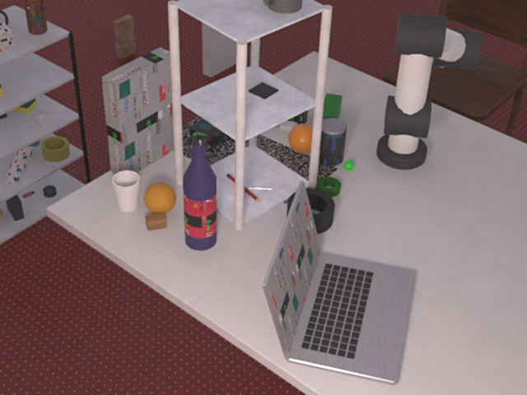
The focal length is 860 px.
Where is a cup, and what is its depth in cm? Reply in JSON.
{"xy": [127, 189], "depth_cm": 205.4}
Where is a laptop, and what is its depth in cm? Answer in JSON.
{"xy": [336, 304], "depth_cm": 187.0}
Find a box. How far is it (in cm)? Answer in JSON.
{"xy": [210, 132], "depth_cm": 233.5}
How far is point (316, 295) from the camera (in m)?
1.889
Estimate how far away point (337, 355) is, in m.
1.757
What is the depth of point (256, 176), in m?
2.227
